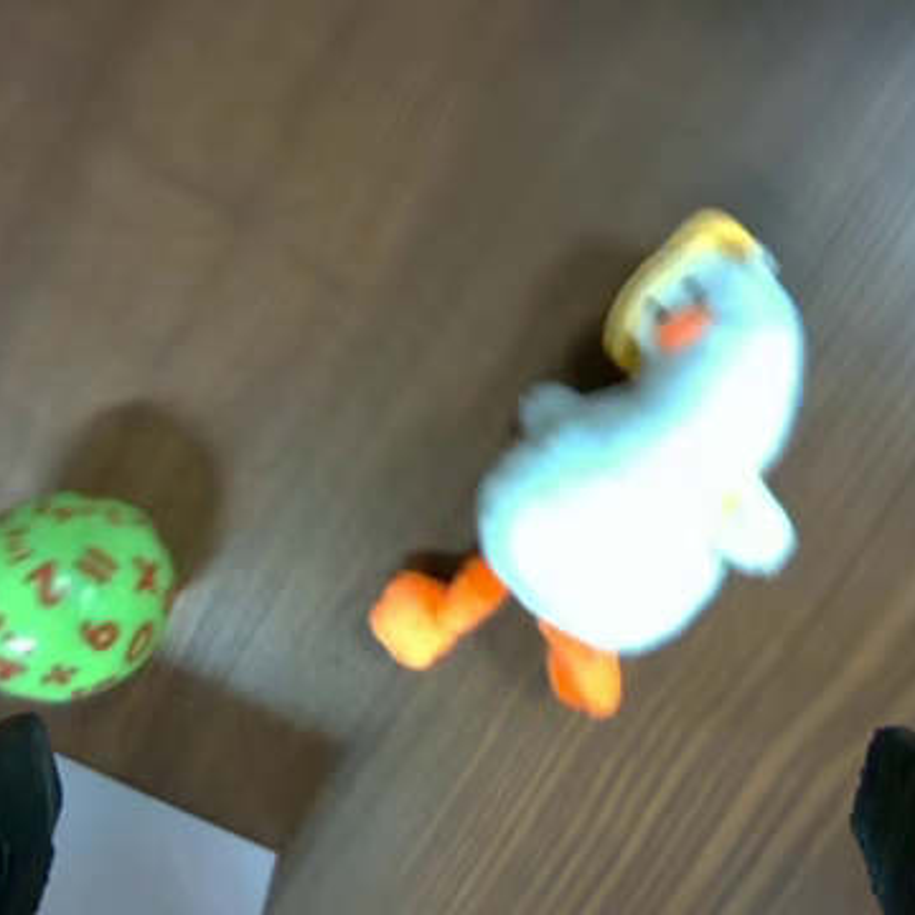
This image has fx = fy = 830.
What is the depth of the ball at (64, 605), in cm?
25.3
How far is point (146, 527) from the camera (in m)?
0.272
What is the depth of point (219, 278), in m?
0.278
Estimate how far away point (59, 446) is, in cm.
28.8
